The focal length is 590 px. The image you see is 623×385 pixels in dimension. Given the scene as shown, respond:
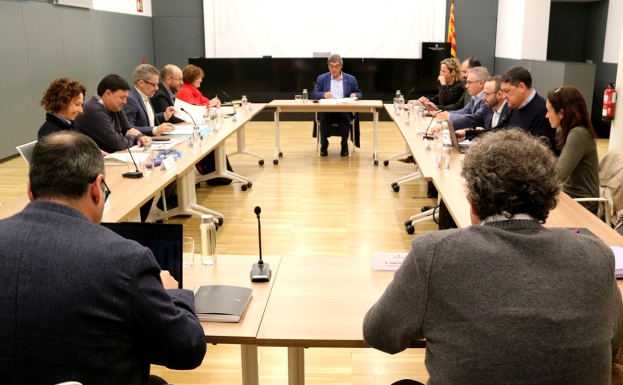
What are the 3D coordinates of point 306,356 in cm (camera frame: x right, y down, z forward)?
(-3, 81, 290)

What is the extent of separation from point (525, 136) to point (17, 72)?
7340 millimetres

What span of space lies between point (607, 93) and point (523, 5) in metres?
4.38

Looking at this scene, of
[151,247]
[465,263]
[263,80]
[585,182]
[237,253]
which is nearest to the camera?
[465,263]

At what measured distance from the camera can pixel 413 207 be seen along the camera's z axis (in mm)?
5328

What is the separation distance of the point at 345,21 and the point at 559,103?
27.2 ft

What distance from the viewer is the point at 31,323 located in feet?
4.15

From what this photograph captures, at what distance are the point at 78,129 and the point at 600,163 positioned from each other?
3550mm

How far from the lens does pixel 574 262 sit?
125 centimetres

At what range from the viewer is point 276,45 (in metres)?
11.3

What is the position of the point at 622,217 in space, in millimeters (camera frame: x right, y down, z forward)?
(1630, 129, 3076)

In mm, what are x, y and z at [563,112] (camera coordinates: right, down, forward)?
(1430, -456, 3340)

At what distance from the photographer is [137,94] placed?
17.3 ft

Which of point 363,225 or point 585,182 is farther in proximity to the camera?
point 363,225

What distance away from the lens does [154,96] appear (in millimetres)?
6039

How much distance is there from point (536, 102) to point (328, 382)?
260cm

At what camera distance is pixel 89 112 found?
426 cm

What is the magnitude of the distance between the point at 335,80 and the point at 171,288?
20.8ft

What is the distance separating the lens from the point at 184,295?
1739 millimetres

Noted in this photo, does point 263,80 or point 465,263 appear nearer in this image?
point 465,263

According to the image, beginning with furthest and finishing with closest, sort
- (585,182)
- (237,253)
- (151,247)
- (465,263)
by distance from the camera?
(237,253) > (585,182) > (151,247) > (465,263)

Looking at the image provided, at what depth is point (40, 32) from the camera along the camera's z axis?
784 centimetres

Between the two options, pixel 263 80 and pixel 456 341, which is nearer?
pixel 456 341
